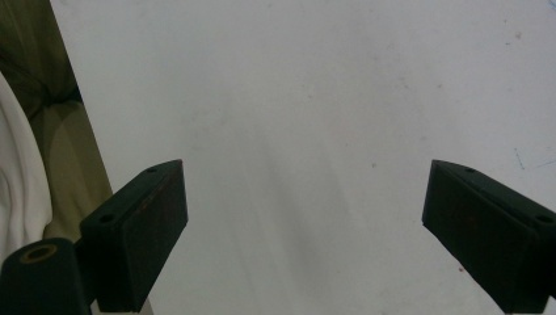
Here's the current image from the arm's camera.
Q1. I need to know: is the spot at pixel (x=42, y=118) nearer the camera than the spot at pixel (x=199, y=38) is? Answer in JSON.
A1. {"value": false}

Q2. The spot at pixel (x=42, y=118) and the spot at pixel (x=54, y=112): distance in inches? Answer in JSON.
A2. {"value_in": 0.6}

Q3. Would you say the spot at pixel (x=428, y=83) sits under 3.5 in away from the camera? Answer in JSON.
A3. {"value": false}

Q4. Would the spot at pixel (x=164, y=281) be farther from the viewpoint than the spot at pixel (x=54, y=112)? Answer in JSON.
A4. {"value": false}

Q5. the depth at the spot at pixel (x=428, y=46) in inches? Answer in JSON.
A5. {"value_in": 7.1}

